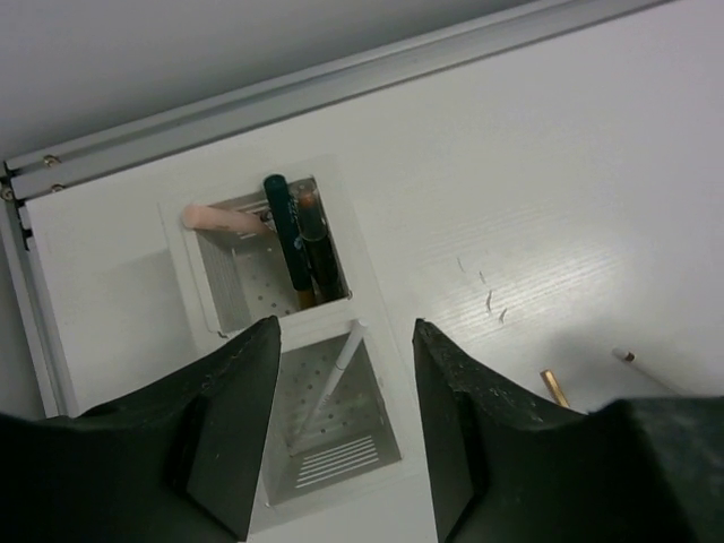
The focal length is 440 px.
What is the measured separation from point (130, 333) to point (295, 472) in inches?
7.46

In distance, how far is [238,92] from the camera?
0.42m

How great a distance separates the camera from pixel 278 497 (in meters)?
0.24

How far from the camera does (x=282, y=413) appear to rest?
34.0 cm

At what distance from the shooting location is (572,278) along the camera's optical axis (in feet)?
1.27

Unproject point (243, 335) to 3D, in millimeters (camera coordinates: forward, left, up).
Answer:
(126, 35, -18)

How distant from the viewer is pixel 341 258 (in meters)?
0.25

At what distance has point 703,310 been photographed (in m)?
0.39

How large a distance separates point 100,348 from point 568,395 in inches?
15.42

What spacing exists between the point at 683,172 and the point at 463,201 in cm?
21.2

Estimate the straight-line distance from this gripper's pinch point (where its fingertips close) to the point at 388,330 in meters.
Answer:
0.10

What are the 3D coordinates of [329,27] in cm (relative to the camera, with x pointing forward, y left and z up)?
(40.3, 3.3, 22.4)

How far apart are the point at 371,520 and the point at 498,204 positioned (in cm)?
28.6

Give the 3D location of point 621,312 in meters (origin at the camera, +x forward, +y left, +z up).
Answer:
(0.385, -0.223, -0.036)

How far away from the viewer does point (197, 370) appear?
0.10 metres

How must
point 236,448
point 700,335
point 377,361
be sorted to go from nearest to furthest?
point 236,448
point 377,361
point 700,335

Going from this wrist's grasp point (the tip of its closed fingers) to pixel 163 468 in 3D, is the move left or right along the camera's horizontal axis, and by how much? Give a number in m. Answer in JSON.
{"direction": "left", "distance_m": 0.024}

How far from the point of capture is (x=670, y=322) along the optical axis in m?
0.39

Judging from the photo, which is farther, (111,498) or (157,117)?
(157,117)

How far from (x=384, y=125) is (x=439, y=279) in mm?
150

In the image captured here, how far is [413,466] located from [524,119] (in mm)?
326

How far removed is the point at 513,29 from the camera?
0.43 metres

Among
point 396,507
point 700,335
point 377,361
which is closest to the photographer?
point 377,361

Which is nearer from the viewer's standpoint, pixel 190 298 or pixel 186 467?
pixel 186 467

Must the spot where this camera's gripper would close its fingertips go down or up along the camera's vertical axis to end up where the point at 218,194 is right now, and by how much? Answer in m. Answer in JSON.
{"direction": "up", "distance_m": 0.063}

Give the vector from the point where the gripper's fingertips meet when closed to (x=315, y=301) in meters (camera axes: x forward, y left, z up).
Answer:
(0.171, 0.030, -0.003)

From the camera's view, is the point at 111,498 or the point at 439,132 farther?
the point at 439,132
